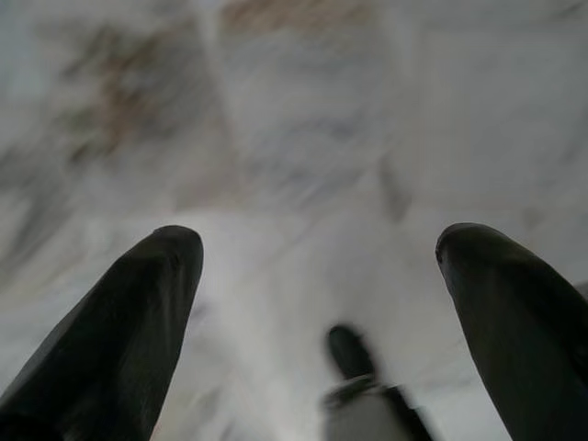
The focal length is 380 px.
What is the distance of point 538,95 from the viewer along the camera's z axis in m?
0.82

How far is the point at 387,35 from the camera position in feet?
2.56

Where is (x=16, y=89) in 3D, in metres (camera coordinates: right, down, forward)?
(-0.624, -0.289, 0.816)

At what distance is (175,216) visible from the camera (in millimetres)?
708

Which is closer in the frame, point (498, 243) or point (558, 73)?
point (498, 243)

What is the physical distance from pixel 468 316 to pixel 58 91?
3.179 feet

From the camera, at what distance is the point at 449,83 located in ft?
2.61

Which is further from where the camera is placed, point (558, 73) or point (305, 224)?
point (558, 73)

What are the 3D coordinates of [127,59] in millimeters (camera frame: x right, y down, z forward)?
(-372, -349, 800)

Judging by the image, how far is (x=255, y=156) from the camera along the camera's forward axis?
0.69m

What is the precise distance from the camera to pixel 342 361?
1.988 feet

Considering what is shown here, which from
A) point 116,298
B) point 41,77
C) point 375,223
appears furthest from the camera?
point 41,77

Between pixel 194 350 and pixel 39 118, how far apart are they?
0.62m

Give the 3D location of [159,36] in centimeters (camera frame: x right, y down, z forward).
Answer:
(-30.0, -39.5, 79.3)

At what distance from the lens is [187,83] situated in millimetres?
771

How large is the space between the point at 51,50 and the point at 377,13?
0.71m

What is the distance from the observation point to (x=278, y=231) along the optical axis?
654 millimetres

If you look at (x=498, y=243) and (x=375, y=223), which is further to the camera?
(x=375, y=223)

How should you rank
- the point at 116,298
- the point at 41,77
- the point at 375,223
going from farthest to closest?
the point at 41,77
the point at 375,223
the point at 116,298

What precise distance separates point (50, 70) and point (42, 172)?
0.749 feet

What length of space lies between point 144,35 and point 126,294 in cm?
89.3

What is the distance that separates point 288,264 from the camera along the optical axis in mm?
650

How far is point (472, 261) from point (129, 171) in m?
0.79
